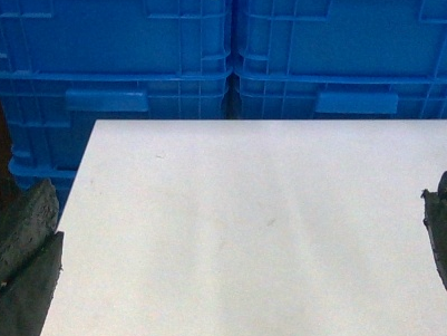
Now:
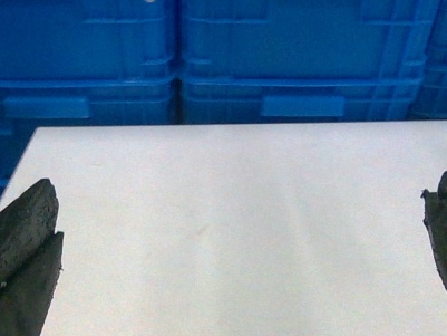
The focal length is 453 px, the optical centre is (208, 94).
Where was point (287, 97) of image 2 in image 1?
[341, 94]
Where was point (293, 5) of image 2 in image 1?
[354, 2]
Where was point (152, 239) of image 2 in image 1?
[223, 229]
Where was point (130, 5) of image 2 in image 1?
[194, 0]
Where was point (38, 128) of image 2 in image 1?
[98, 121]
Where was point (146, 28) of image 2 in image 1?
[207, 24]
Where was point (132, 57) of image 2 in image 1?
[191, 52]
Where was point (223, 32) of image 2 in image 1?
[282, 29]
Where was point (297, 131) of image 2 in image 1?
[351, 127]
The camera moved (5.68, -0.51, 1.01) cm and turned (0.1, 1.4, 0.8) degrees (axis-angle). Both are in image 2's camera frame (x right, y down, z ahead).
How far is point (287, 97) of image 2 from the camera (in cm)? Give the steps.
Same point in image 1: (341, 94)
Lens distortion: small
With the camera's turn undone = (341, 94) rotated by (-0.1, -1.4, -0.8) degrees = (329, 93)
Parallax in x = 329 − 287 = 42 px
Pixels from centre = 329 − 208 = 121 px
Depth = (focal length × move right − pixels from centre × move ahead) / parallax = (453 × 5.68 − 121 × 1.01) / 42 = (2573.04 − 122.21) / 42 = 2450.83 / 42 = 58.4 cm
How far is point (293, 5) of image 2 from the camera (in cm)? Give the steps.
Same point in image 1: (354, 2)
Lens distortion: small
With the camera's turn undone = (354, 2) rotated by (-0.1, -1.4, -0.8) degrees = (341, 2)
Parallax in x = 341 − 293 = 48 px
Pixels from centre = 341 − 208 = 133 px
Depth = (focal length × move right − pixels from centre × move ahead) / parallax = (453 × 5.68 − 133 × 1.01) / 48 = (2573.04 − 134.33) / 48 = 2438.71 / 48 = 50.8 cm
